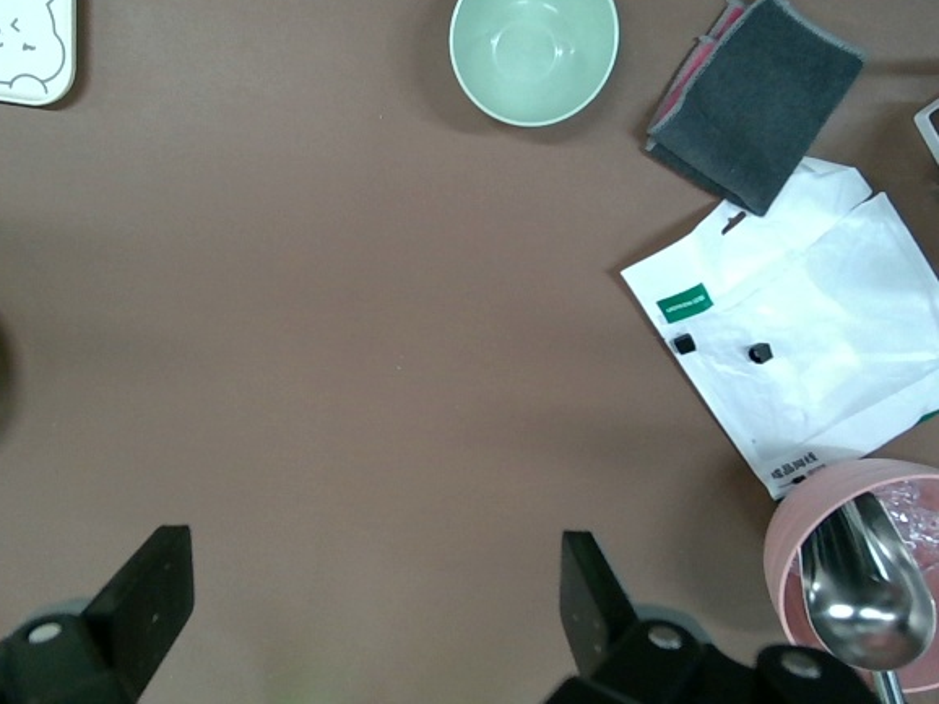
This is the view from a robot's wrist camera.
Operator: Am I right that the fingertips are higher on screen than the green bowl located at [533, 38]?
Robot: no
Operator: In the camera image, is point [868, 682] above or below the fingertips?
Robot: below
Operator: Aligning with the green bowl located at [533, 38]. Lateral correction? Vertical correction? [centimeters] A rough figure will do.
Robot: right by 10; up by 24
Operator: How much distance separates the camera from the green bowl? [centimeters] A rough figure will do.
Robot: 48
